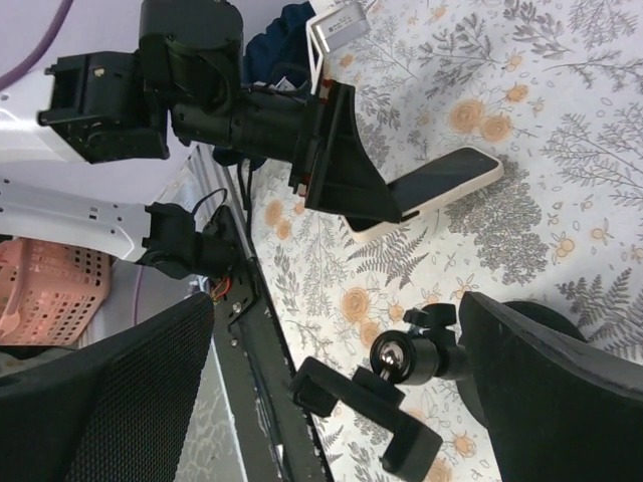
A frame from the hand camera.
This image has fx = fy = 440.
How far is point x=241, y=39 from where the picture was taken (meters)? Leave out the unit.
0.302
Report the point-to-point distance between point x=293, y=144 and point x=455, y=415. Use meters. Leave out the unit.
0.278
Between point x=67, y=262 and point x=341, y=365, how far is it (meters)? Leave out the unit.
0.714
